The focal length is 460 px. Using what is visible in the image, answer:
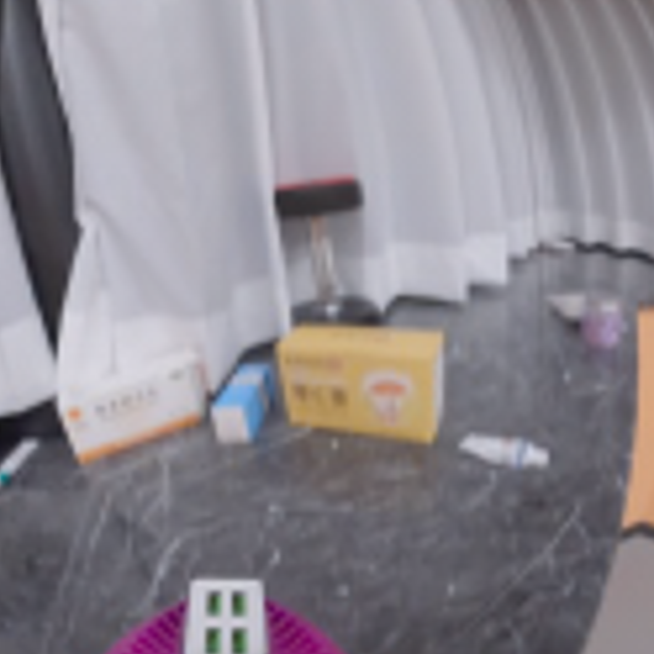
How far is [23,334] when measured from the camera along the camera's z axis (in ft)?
1.62

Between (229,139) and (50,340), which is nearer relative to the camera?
(50,340)

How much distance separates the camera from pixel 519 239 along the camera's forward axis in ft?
4.24

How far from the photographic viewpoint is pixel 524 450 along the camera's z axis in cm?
43.3

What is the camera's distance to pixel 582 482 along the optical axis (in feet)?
1.25

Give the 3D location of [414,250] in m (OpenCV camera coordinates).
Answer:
(0.176, -0.156, 0.904)

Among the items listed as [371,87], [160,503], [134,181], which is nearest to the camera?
[160,503]

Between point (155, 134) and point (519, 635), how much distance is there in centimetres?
60.0

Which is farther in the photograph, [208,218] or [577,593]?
[208,218]

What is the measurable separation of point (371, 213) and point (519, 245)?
27.75 inches

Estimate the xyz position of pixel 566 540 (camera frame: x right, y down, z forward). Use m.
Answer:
(0.210, 0.158, 0.315)

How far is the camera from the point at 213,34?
0.53 metres

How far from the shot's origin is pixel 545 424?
48.1cm

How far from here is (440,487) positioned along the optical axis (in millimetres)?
399

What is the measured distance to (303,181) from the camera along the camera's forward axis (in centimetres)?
68.6

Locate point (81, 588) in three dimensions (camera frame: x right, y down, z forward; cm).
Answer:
(-19.9, 21.2, 29.7)

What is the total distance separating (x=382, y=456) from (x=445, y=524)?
0.12 metres

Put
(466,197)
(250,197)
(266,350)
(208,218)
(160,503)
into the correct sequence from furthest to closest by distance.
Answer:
1. (466,197)
2. (266,350)
3. (250,197)
4. (208,218)
5. (160,503)

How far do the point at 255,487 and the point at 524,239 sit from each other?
1229 millimetres

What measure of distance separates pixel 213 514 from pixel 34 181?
453 mm

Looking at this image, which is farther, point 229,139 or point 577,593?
point 229,139

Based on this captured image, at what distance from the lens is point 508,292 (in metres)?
0.98

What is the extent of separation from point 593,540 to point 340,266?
62.6 cm
